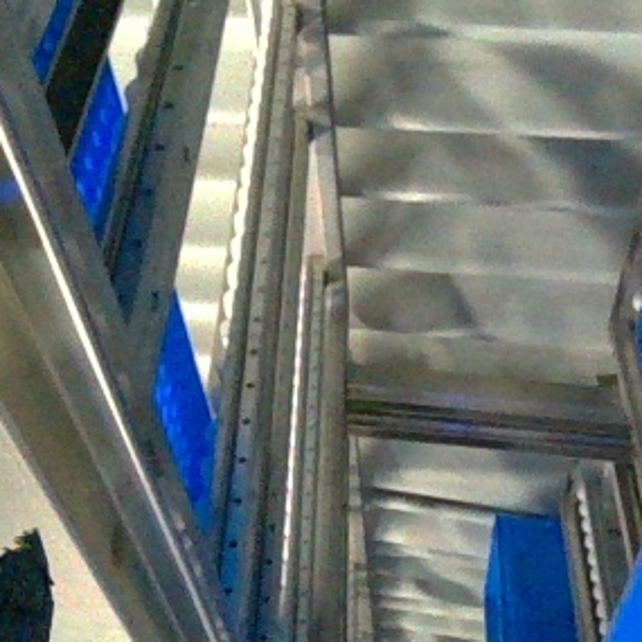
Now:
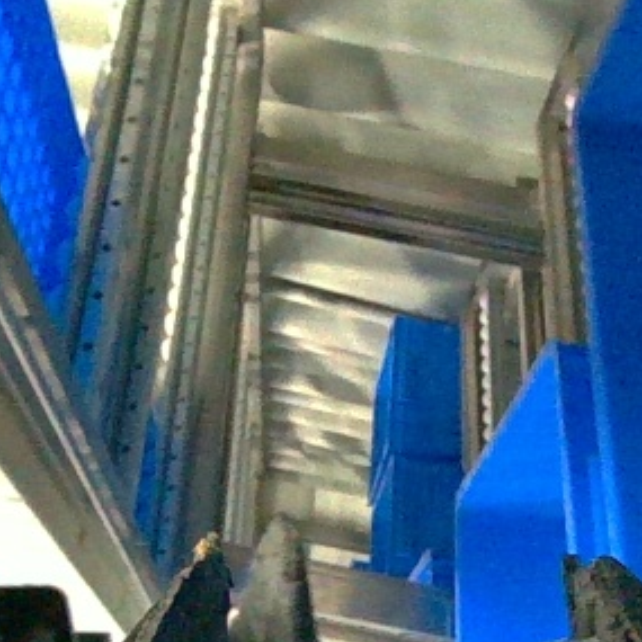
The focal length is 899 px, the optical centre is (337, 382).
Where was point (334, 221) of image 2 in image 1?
[427, 435]
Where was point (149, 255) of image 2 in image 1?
[267, 494]
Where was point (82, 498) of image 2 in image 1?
out of view
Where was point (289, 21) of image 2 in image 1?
[368, 259]
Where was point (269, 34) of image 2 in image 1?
[351, 272]
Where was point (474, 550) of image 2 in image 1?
out of view
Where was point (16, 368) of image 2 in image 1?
[188, 627]
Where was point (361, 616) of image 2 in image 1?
out of view
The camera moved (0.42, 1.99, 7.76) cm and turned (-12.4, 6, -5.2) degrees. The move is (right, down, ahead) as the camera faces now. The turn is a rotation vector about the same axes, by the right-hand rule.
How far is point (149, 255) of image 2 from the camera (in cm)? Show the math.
Match in image 1: (267, 494)
Lens distortion: small
Corrected for the turn = (267, 494) rotated by (12.4, -6, 5.2) degrees = (170, 288)
Shift in y = 288 - 255 = 33 px
Pixels from centre = 288 - 382 = -94 px
Depth = (focal length * move down - pixels from centre * move ahead) / shift = (899 * 1.99 - (-94) * 7.76) / 33 = (1789.01 - (-729.44)) / 33 = 2518.45 / 33 = 76.3 cm
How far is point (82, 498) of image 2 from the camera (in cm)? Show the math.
Match in image 1: out of view, so can't triangulate
Depth ~ 49.0 cm
